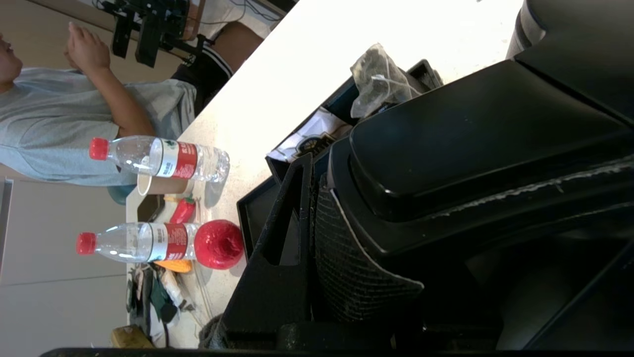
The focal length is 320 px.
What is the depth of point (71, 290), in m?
1.62
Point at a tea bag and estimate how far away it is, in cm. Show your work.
Location: (379, 79)
Opposite edges: (351, 116), (398, 67)
Size in the image = sqrt((398 - 351)^2 + (116 - 67)^2) = 68 px
True size: about 5.1 cm
Depth = focal length * true size / size in the image = 320 * 5.1 / 68 = 24.0 cm
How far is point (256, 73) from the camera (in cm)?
54.6
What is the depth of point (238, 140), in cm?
57.5
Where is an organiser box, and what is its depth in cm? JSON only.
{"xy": [317, 143], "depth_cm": 32.4}
